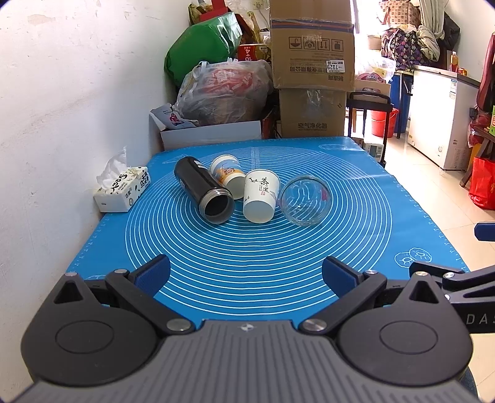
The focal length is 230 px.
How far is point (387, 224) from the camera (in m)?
0.347
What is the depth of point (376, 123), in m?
2.005
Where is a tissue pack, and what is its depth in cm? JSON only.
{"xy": [117, 199], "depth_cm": 44.1}
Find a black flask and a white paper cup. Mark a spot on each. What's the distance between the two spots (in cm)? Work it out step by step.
Black flask: pixel (213, 200), depth ≈ 39.6 cm
White paper cup: pixel (262, 185), depth ≈ 38.6 cm
Offset in the image plane ≈ 8.6 cm
Depth offset = 39.6 - 38.6 = 1.0 cm
Total distance = √(offset in the image plane² + depth offset²) = √(8.6² + 1.0²) = 8.7 cm
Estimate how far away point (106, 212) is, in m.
0.463
